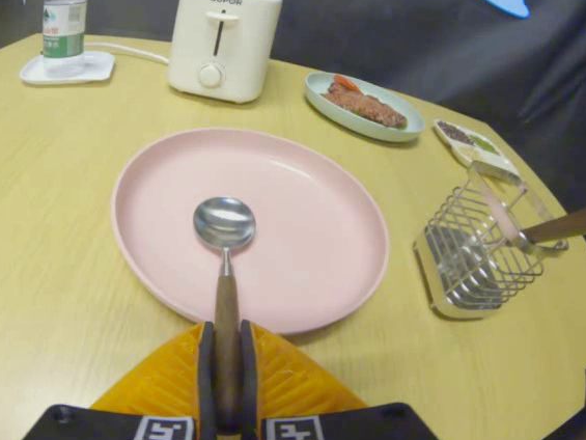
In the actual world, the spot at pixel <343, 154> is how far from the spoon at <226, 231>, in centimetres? It's about 22.3 centimetres.
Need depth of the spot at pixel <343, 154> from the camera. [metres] I'd say 0.389 metres.
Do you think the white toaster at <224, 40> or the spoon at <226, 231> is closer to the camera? It's the spoon.
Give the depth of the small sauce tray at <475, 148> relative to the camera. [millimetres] It's about 541 millimetres away.
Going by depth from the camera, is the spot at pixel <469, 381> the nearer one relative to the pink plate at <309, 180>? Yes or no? yes
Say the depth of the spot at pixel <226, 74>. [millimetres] I'd say 354 millimetres.
